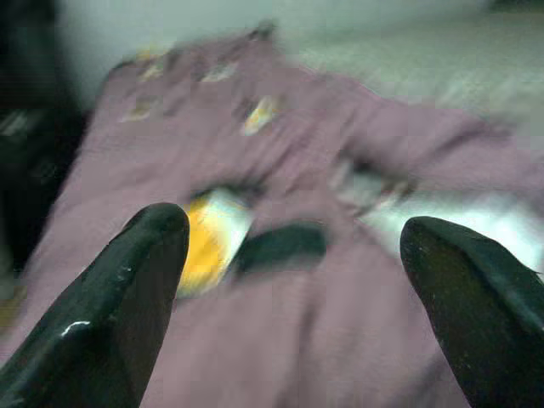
How far from the camera would you say point (262, 198) is (centimeters)? Just the number.
Answer:
44
How much farther away does point (422, 128) sit than point (471, 216) (centimeters)? Just the number.
Answer:
7
How far is it from point (510, 165) over to point (517, 231) (centimeters)? Just the number.
Answer:
7
What's the range from the camera to point (217, 303) (centimeters)? Just the number.
Answer:
28
Looking at this photo, what's the depth of point (510, 165) (centimeters)? Just the number.
Answer:
29
Give the depth of point (517, 231) relative to the camera. Answer in centimeters. Just the number.
Answer:
26
What is the distance between point (262, 198) and point (422, 128), measured point to point (centimeters)? Just the number.
Answer:
20
Where along the depth axis is point (338, 271), counting from the camera (centimeters)? Just the number.
Answer:
28
